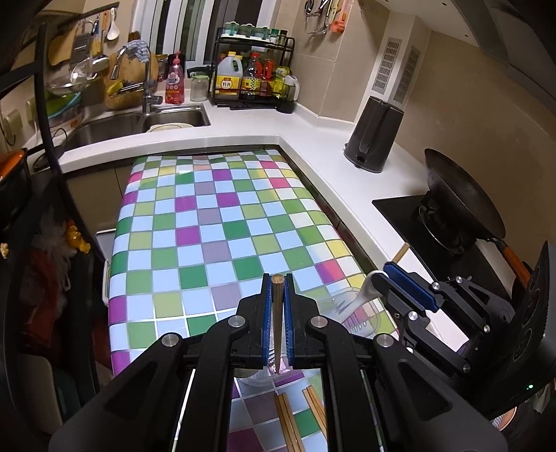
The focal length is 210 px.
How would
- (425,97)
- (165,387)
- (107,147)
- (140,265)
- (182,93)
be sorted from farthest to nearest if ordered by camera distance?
(182,93) → (425,97) → (107,147) → (140,265) → (165,387)

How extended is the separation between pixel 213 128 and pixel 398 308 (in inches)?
29.52

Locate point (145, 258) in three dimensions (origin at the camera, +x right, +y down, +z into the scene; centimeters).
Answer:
(-24.6, 5.9, 33.6)

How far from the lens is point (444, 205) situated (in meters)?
0.41

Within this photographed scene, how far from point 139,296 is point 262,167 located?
1.565 ft

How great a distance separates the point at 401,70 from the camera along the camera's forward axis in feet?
2.00

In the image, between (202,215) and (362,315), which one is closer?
(362,315)

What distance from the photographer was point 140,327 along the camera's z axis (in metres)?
0.25

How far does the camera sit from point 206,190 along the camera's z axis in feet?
1.63

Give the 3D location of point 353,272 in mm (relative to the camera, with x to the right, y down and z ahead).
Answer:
(155, 95, 412)

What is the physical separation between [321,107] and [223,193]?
0.62 m

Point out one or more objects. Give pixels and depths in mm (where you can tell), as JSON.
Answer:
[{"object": "upright wooden chopstick", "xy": [277, 320]}, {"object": "wok", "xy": [459, 195]}, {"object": "sink", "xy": [139, 122], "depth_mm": 728}, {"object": "dark kettle", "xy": [375, 136], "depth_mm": 575}, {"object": "checkered tablecloth", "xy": [209, 226], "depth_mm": 427}, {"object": "bottle rack", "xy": [254, 73], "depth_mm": 850}]

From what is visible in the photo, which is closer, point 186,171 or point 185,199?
point 185,199

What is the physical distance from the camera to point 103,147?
48.9cm

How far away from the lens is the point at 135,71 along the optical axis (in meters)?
0.57

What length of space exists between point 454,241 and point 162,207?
0.79 meters

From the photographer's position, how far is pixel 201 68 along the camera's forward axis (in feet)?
2.83

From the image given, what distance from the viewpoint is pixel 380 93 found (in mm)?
733
